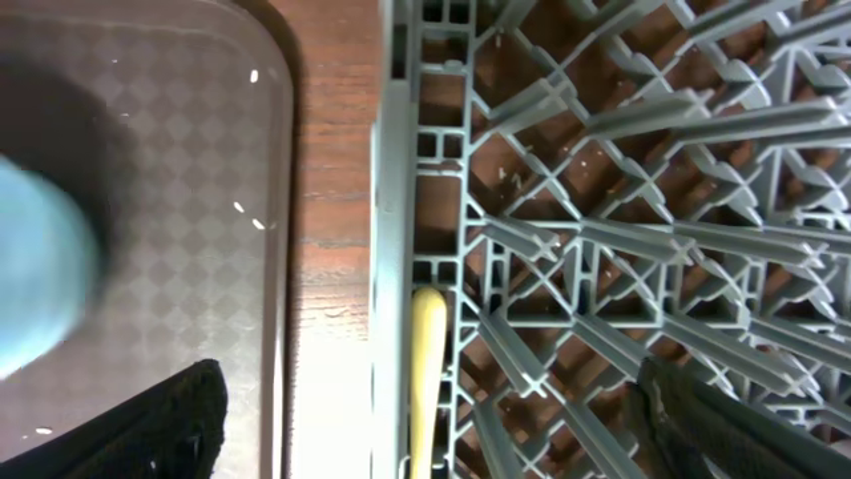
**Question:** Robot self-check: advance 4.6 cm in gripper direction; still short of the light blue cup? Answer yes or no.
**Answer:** yes

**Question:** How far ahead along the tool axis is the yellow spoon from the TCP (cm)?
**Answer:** 11.4 cm

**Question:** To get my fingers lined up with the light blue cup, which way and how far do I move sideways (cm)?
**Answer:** 17.4 cm to the left

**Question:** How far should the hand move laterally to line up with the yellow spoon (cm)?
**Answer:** 0.4 cm to the right

